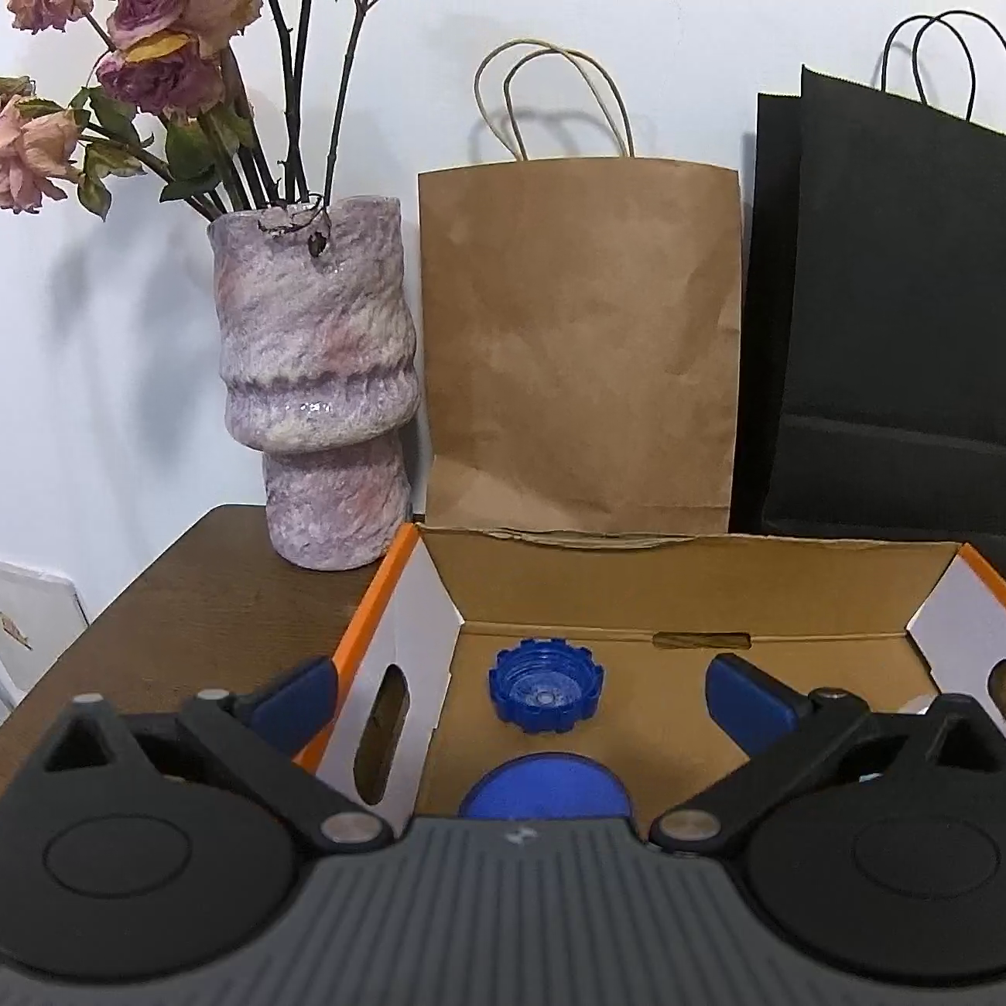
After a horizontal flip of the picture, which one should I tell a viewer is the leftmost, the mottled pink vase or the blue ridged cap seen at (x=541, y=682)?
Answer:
the blue ridged cap
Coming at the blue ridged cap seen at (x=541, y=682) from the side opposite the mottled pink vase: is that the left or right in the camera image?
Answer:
right
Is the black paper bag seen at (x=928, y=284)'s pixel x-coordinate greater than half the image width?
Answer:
yes
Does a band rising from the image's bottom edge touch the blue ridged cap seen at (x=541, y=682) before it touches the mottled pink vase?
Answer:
yes
